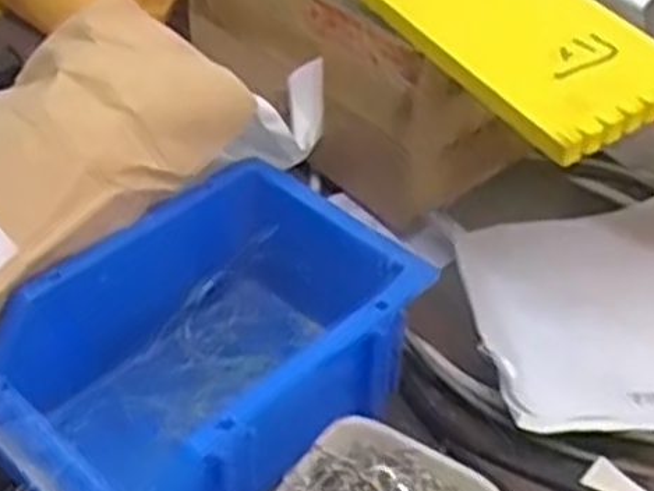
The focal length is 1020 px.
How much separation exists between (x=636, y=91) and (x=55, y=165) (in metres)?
0.258

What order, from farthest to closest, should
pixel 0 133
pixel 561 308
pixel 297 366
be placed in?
1. pixel 561 308
2. pixel 0 133
3. pixel 297 366

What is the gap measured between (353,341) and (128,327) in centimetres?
11.5

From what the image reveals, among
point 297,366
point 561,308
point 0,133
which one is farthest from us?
point 561,308

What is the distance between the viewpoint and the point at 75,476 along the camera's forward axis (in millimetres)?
409

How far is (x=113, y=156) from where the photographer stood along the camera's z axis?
1.492 feet

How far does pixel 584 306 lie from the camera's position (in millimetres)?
530

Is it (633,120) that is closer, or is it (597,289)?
(633,120)

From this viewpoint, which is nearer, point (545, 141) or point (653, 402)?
point (545, 141)

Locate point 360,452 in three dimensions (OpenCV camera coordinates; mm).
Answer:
(14, 90, 457)

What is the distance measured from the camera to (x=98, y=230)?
0.458 meters

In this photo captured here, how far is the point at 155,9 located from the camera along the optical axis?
0.700 metres

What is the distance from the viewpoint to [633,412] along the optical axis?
0.481 metres

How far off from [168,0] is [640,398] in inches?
16.07

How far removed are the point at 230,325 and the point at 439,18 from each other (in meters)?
0.183

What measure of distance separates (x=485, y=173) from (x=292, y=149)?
13.8 cm

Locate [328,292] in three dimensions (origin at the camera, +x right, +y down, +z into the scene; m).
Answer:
(0.001, 0.024, 0.537)

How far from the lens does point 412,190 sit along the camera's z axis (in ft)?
1.859

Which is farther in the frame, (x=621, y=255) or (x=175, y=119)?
(x=621, y=255)

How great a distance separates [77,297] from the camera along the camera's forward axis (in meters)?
0.456

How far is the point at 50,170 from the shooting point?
45.0 centimetres

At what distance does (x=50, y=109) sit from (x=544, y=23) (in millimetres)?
232

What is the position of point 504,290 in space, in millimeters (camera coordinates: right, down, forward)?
(90, 23, 531)
